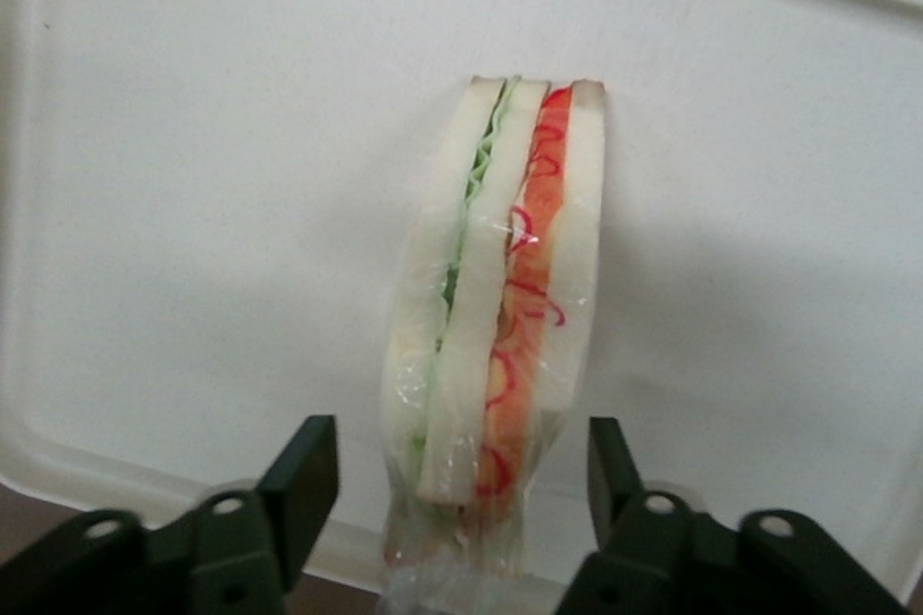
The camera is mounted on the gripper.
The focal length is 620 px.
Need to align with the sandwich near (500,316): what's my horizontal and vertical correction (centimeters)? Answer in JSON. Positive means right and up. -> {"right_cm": 0.9, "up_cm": 3.4}
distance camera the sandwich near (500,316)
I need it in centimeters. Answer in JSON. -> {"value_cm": 15.8}
